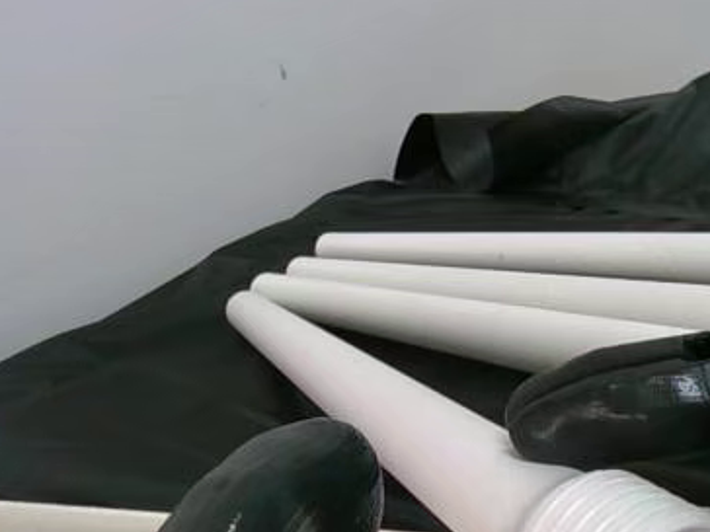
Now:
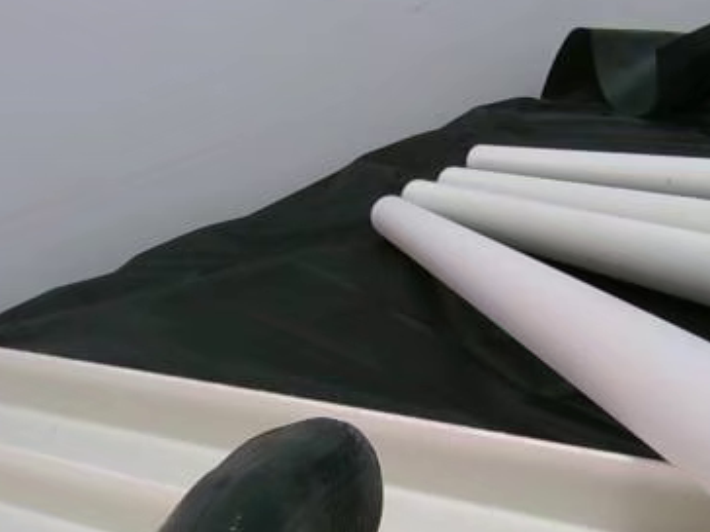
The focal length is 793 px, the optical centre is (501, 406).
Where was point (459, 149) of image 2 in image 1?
[308, 238]
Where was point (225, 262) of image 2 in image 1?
[76, 370]
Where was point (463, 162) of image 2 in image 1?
[311, 251]
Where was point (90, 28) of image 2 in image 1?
out of view
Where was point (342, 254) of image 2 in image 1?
[194, 353]
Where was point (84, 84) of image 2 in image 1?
out of view
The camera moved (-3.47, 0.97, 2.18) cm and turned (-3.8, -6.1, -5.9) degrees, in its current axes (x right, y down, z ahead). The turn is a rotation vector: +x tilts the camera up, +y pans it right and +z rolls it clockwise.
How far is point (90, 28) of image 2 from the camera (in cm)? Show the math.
In image 1: out of view, so can't triangulate
Depth by eye ≈ 47.2 cm
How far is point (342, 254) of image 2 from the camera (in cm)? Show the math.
In image 1: (194, 353)
Lens distortion: small
Without the rotation = (194, 353) rotated by (3.8, 6.1, 5.9) degrees = (295, 276)
Disparity in x = 295 - 342 = -47 px
Pixels from centre = 295 - 501 = -206 px
Depth = (focal length × move right - pixels from centre × move ahead) / disparity = (793 × (-3.47) - (-206) × 2.18) / (-47) = (-2751.71 - (-449.08)) / (-47) = -2302.63 / (-47) = 49.0 cm
